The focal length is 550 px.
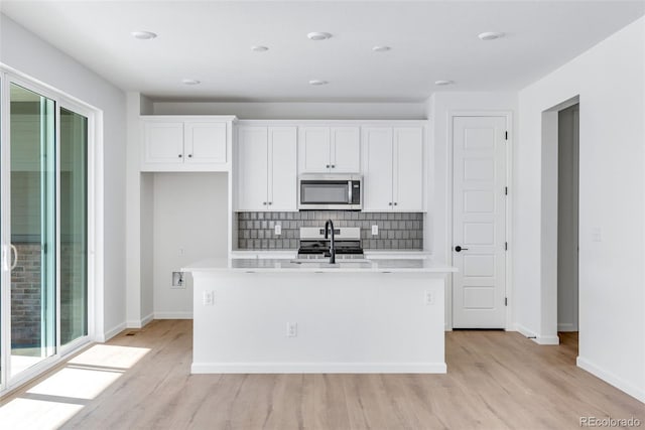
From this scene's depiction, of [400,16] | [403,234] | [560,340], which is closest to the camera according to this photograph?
[400,16]

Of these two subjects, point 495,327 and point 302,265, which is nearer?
point 302,265

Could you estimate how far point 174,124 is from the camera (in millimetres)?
6293

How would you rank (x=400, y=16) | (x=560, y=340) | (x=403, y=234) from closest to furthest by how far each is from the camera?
(x=400, y=16) → (x=560, y=340) → (x=403, y=234)

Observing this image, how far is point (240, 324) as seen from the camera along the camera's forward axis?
4473mm

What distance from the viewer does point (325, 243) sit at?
21.8 feet

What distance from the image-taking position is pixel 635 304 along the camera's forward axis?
387 centimetres

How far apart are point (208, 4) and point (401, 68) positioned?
7.18 feet

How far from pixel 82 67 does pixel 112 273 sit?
2.12 m

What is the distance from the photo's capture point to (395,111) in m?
6.83

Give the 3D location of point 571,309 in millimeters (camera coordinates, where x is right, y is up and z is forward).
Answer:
(2777, -1055, 6125)

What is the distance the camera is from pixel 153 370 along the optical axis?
179 inches

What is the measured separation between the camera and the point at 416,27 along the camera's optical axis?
399 centimetres

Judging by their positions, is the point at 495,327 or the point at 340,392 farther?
the point at 495,327

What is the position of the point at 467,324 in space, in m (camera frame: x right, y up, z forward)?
(1.63, -1.23, 6.18)

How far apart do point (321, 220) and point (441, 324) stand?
2592 mm

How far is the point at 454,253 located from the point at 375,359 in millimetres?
2163

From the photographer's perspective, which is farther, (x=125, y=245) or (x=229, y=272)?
(x=125, y=245)

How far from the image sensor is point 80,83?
5.03 m

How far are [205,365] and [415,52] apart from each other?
312cm

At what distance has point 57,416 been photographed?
3496 millimetres

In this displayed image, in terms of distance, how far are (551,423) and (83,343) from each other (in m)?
4.22

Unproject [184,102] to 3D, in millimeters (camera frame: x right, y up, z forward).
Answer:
(-1686, 1383, 6742)
